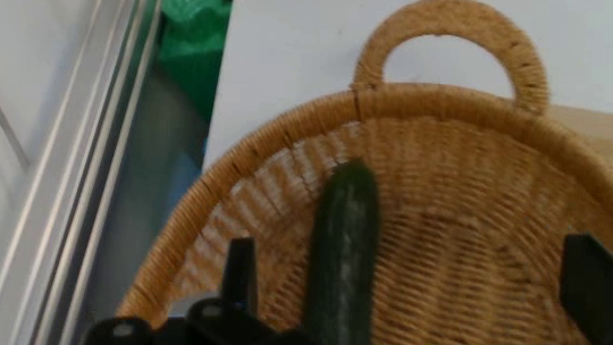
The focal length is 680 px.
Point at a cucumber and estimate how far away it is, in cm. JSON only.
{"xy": [344, 263], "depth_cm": 37.5}
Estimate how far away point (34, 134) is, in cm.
64.3
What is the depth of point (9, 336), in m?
0.511
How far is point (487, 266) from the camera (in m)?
0.389
